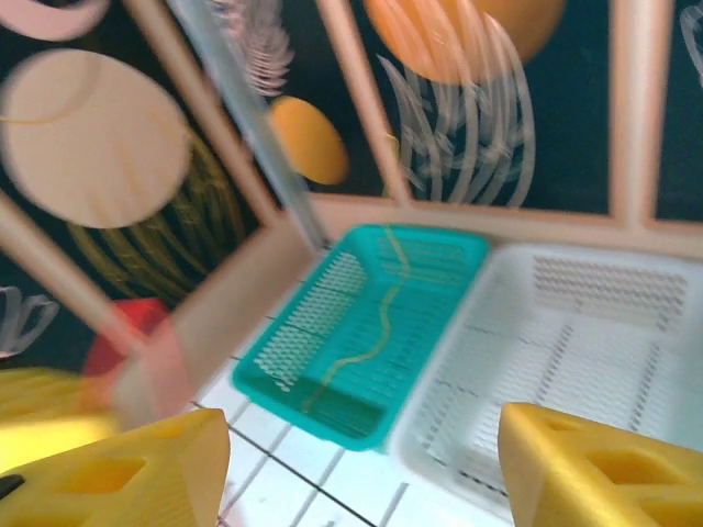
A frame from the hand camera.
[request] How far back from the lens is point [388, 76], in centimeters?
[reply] 60.1
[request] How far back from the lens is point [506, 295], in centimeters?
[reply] 59.6
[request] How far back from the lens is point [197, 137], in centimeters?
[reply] 75.1
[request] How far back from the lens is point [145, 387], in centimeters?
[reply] 75.0
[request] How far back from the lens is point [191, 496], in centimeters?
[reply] 7.6
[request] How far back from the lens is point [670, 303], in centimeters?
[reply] 50.0
